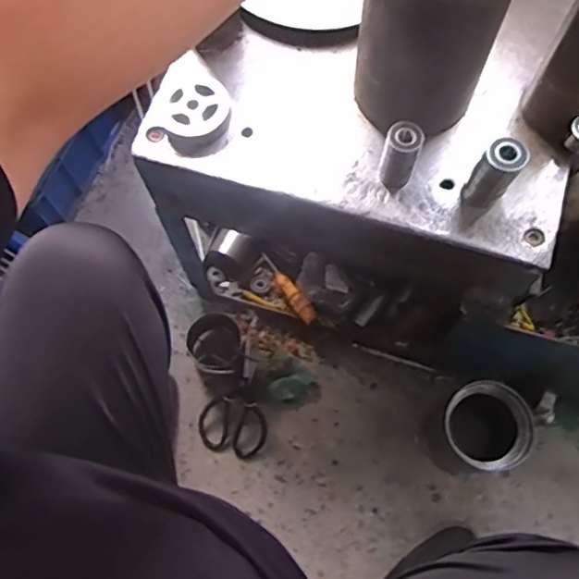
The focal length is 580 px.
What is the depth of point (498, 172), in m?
0.560
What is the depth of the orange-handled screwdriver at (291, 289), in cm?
101.8
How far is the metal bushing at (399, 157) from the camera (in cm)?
59.3
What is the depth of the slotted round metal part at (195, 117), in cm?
64.2
